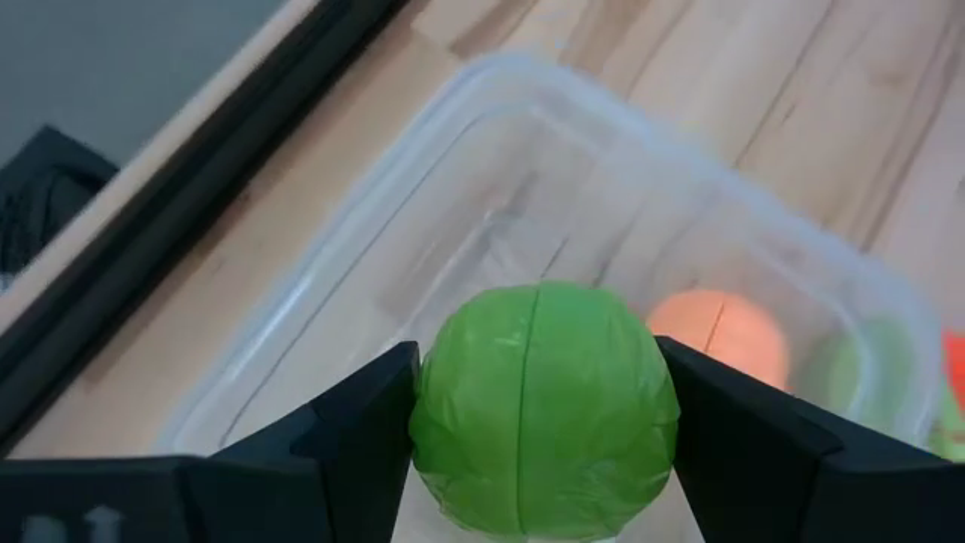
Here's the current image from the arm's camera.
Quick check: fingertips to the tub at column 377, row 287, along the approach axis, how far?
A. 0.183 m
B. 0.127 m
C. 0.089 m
C
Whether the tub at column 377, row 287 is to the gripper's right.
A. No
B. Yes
A
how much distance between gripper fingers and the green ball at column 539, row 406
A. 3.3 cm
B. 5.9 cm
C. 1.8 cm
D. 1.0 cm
A
